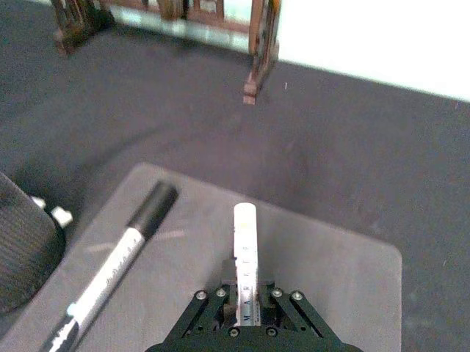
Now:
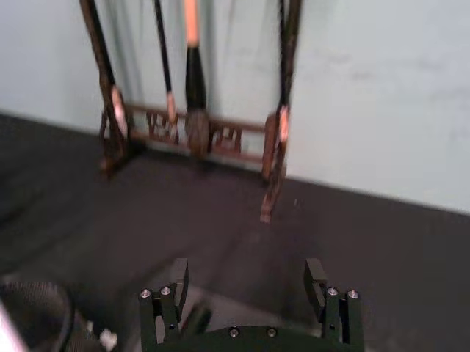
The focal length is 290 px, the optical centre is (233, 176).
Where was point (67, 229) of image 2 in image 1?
[16, 105]
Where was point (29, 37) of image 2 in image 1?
out of view
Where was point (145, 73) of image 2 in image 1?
out of view
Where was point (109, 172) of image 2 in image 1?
[67, 45]
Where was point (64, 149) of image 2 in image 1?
[12, 19]
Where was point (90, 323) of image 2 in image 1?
[41, 200]
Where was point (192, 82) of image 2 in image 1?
out of view
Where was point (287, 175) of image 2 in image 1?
[280, 58]
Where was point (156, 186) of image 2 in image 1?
[124, 63]
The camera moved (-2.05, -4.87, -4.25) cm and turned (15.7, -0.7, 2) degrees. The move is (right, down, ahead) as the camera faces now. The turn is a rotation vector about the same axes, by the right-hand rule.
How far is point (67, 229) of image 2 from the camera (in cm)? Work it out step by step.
Same point in image 1: (16, 105)
Lens distortion: small
Corrected for the turn = (16, 105) rotated by (-15.7, 0.7, -2) degrees = (26, 193)
Parallax in x = 26 − 67 = -41 px
Pixels from centre = 26 − 233 = -207 px
Depth = (focal length × move right − pixels from centre × move ahead) ÷ parallax = (290 × (-2.05) − (-207) × (-4.25)) ÷ (-41) = (-594.5 − 879.75) ÷ (-41) = -1474.25 ÷ (-41) = 36.0 cm
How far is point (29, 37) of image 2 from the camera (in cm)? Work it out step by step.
Same point in image 1: out of view, so can't triangulate
Depth ≈ 49.1 cm
